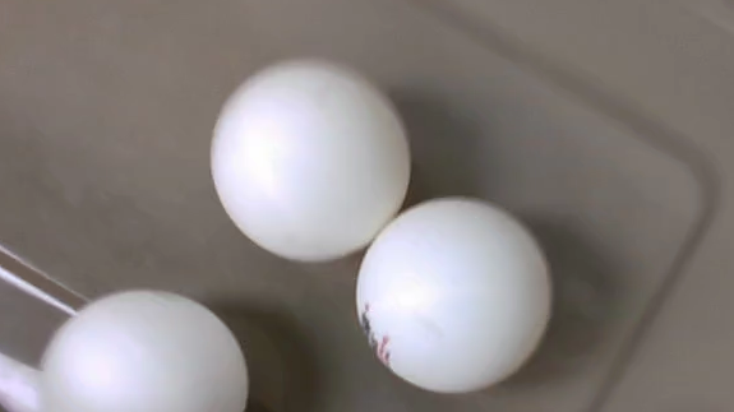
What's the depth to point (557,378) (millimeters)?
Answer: 252
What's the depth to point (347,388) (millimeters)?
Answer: 257
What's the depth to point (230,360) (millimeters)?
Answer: 239
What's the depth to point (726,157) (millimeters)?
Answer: 252
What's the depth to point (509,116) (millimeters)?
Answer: 260
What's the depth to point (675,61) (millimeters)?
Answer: 256
